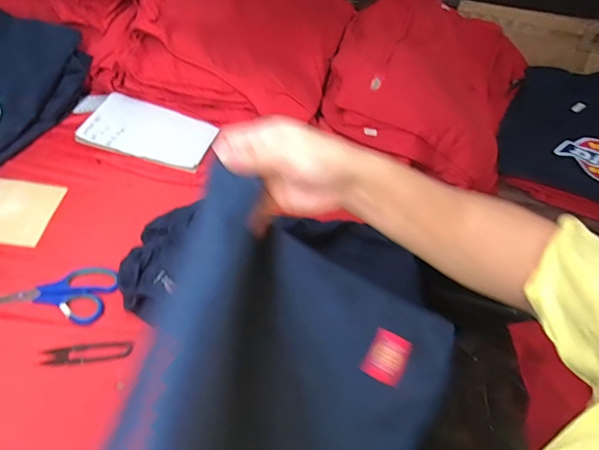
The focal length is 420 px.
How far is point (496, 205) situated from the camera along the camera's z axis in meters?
0.371

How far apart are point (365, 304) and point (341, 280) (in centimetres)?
3.0

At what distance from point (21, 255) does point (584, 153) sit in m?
0.985

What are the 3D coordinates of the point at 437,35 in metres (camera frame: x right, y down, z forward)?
(0.295, -0.404, 0.885)

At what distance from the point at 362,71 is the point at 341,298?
561 millimetres

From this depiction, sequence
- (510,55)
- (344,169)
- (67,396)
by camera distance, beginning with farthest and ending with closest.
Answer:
1. (510,55)
2. (67,396)
3. (344,169)

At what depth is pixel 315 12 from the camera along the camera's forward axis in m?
0.968

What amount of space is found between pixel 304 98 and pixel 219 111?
5.89 inches

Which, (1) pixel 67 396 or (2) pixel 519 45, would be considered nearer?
(1) pixel 67 396

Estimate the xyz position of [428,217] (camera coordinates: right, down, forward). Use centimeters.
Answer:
(10.8, -0.7, 35.5)

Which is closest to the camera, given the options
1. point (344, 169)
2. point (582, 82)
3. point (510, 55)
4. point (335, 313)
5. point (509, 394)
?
point (344, 169)

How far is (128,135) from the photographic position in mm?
684

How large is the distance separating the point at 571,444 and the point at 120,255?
50.0 cm

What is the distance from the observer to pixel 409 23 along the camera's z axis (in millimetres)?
879

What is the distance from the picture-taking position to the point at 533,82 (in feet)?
3.001

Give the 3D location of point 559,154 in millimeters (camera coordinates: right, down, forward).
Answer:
(511, -140, 830)

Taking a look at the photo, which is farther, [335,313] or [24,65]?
[24,65]

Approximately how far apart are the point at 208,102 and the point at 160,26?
16.8 centimetres

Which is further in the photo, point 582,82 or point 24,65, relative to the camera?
point 582,82

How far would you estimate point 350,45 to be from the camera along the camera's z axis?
85.2cm

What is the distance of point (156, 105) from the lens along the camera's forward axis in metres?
0.739

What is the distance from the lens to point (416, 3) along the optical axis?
922 mm

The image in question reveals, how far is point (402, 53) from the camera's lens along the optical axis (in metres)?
0.842
